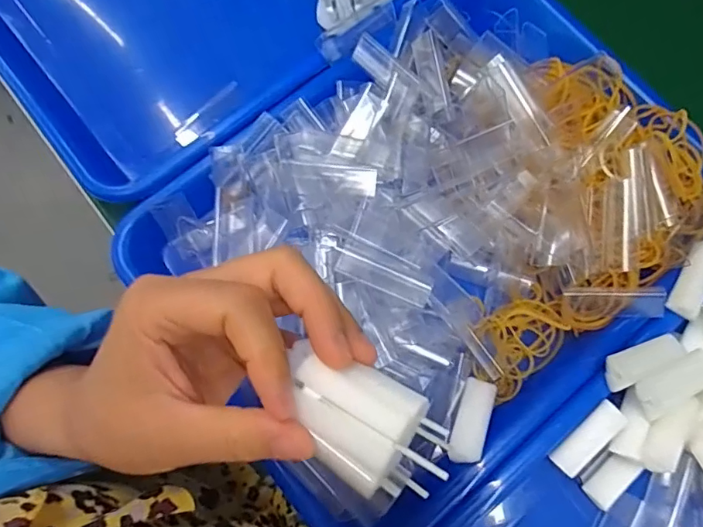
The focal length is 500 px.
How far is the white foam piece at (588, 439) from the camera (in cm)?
27.4
